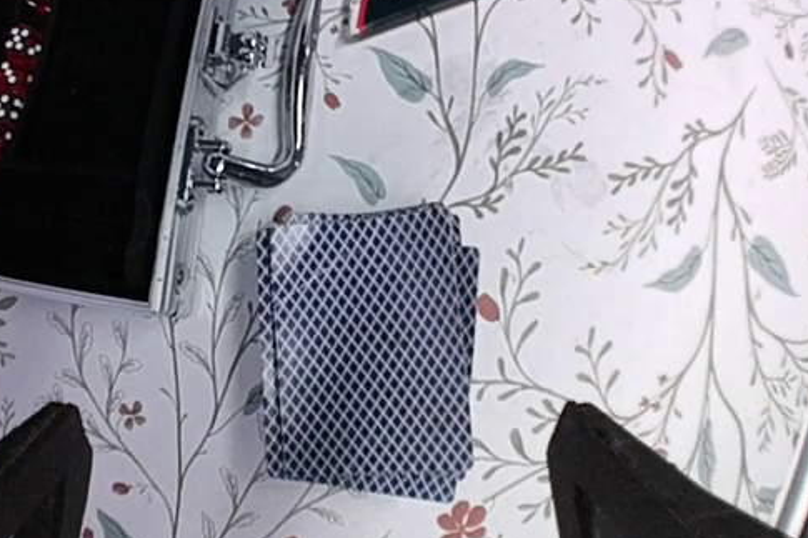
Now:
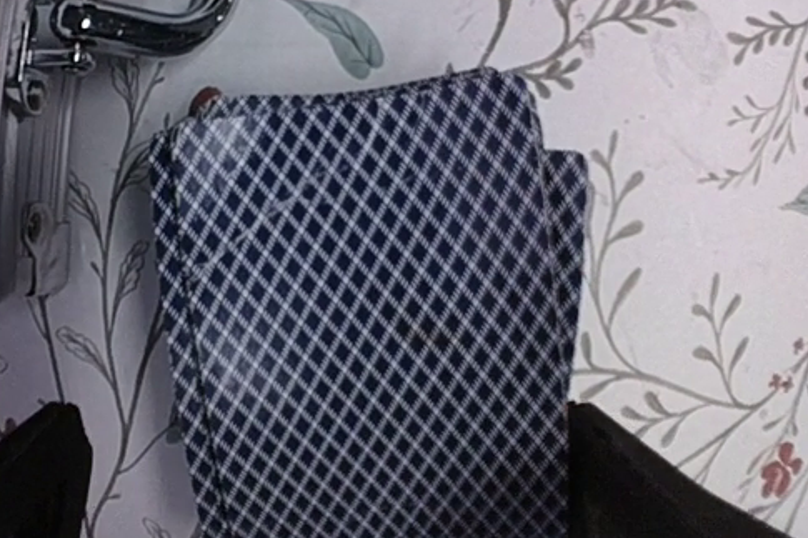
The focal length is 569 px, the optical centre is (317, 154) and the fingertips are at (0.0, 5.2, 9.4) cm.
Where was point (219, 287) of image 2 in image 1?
[290, 310]
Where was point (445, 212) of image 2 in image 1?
[407, 276]
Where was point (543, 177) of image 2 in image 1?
[456, 259]
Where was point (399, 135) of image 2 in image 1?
[386, 237]
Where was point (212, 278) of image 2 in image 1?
[287, 305]
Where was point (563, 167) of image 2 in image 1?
[467, 254]
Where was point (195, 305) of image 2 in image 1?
[277, 320]
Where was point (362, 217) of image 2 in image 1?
[365, 278]
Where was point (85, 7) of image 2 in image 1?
[221, 158]
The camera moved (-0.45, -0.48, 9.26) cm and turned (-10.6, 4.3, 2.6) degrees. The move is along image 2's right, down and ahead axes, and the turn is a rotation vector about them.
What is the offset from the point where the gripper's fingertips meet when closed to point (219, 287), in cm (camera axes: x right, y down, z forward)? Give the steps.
In image 1: (290, 310)
Lens distortion: small
With the camera's turn undone = (290, 310) rotated by (10.6, -4.3, -2.6) degrees = (253, 204)
Parallax in y = 204 - 287 = -83 px
Pixels from centre = 204 - 154 = 50 px
Depth = (focal length * move down - pixels from centre * move ahead) / parallax = (569 * (-0.48) - 50 * 9.26) / (-83) = (-273.12 - 463) / (-83) = -736.12 / (-83) = 8.9 cm
Right of the camera = (x - centre x) * depth / focal length = (219 - 317) * 8.9 / 569 = -1.5 cm
Down from the camera = (y - centre y) * depth / focal length = (287 - 154) * 8.9 / 569 = 2.1 cm
Offset = (right, down, depth) - fingertips = (-1.5, 2.1, 8.9) - (0.0, 5.2, 9.4) = (-1.5, -3.1, -0.5) cm
Between the fingers? no
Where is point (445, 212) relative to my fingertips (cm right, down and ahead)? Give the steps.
In image 1: (407, 276)
Lens distortion: small
With the camera's turn undone = (407, 276) rotated by (10.6, -4.3, -2.6) degrees = (365, 165)
Parallax in x = 365 - 445 = -80 px
Pixels from centre = 365 - 317 = 48 px
Depth = (focal length * move right - pixels from centre * move ahead) / parallax = (569 * (-0.45) - 48 * 9.26) / (-80) = (-256.05 - 444.48) / (-80) = -700.53 / (-80) = 8.8 cm
Right of the camera = (x - centre x) * depth / focal length = (445 - 317) * 8.8 / 569 = 2.0 cm
Down from the camera = (y - centre y) * depth / focal length = (212 - 154) * 8.8 / 569 = 0.9 cm
Offset = (right, down, depth) - fingertips = (2.0, 0.9, 8.8) - (0.0, 5.2, 9.4) = (2.0, -4.3, -0.6) cm
Between the fingers? no
